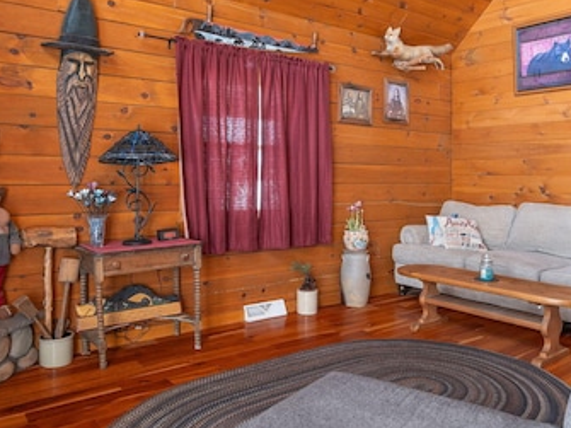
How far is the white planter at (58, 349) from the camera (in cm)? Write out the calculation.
Edge pixels: (37, 351), (73, 351)
True size ≈ 20.4 cm
Apparent size = 73 − 37 = 36 px
Focal length ≈ 510 px
Distance = focal length × true size ÷ apparent size = 510 × 20.4 ÷ 36 = 289.0 cm
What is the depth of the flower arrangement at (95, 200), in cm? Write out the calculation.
Edge pixels: (67, 195), (117, 195)
True size ≈ 29.5 cm
Apparent size = 117 − 67 = 50 px
Distance = focal length × true size ÷ apparent size = 510 × 29.5 ÷ 50 = 300.9 cm
